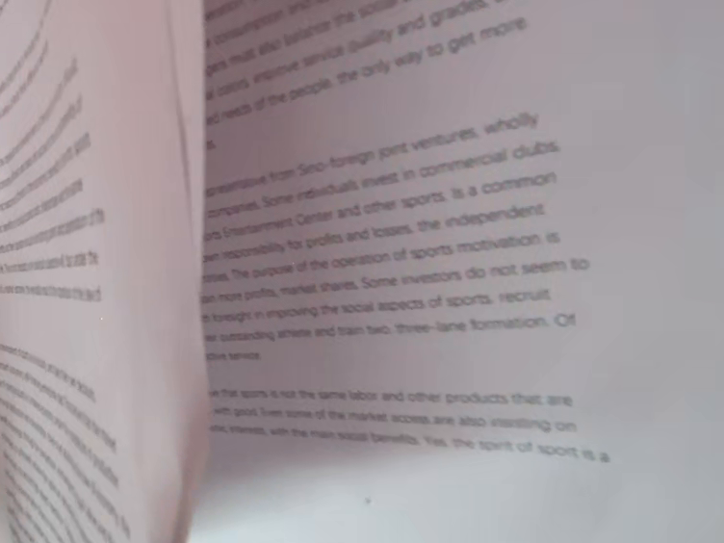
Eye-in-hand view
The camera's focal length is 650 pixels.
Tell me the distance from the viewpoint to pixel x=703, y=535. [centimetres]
17.9 cm
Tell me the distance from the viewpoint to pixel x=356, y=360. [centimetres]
19.4 cm
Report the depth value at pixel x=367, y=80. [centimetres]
16.6 cm
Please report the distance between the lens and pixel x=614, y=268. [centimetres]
16.5 cm
